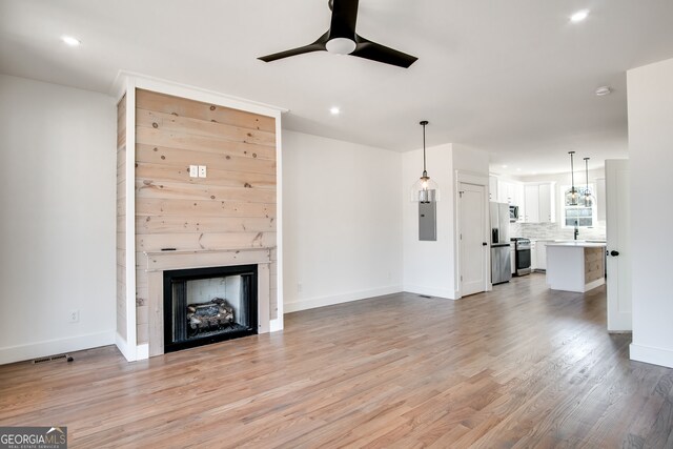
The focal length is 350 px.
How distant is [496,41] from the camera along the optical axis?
268 cm

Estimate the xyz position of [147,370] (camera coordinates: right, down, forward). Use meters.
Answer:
(-1.65, 1.28, 3.03)

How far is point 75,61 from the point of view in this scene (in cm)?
300

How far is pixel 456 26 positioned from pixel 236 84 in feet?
7.05

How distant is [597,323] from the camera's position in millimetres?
4418

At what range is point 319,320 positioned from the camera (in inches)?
183

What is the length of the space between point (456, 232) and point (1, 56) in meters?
5.94

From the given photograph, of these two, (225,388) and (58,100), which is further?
(58,100)

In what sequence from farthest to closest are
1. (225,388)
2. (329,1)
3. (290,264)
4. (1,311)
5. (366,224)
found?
(366,224), (290,264), (1,311), (225,388), (329,1)

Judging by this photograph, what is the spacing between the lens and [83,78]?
3.33 metres

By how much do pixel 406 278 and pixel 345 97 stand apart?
12.9 ft

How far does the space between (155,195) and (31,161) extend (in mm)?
1207

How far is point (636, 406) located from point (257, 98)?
4249 mm

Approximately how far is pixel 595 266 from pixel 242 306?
699cm

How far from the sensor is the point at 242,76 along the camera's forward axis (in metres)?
3.32

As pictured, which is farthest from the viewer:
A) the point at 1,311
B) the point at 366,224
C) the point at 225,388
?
the point at 366,224

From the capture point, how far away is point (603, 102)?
3.99 meters

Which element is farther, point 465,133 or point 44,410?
point 465,133

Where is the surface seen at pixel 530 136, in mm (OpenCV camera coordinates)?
(3063, -1395, 5465)

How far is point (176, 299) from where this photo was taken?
3613 mm

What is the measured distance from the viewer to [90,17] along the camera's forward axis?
7.79 ft

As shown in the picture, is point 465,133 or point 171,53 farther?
point 465,133

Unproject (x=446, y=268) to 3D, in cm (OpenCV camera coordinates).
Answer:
(190, 76, 597)
